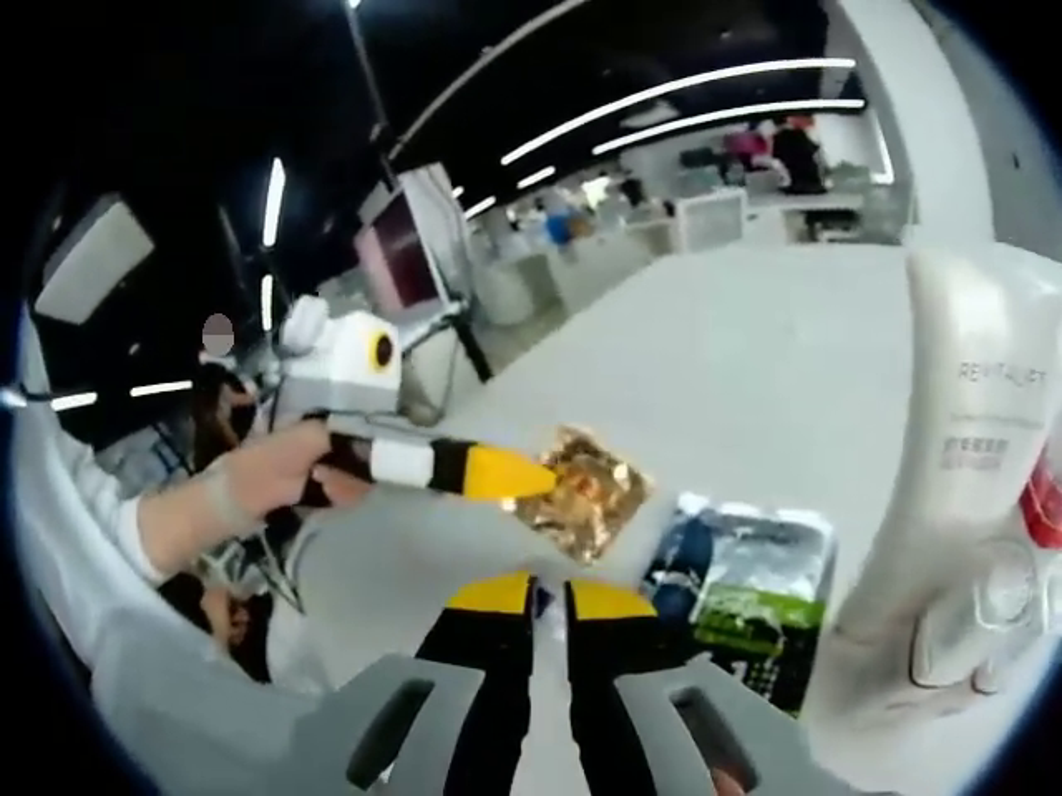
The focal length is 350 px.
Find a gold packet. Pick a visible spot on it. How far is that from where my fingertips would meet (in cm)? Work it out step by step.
Where the fingertips would meet: at (581, 557), depth ≈ 12.8 cm
Gold packet: at (599, 493), depth ≈ 18.6 cm
Forward = object depth - fingertip depth = 18.6 - 12.8 = 5.8 cm
Right of the fingertips ≈ 1.5 cm
Down from the fingertips ≈ -1.2 cm
Total distance = √(forward² + right² + down²) = √(5.8² + 1.5² + (-1.2)²) = 6.1 cm
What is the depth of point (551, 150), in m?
3.460
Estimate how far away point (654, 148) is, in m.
3.020
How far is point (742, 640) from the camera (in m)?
0.135
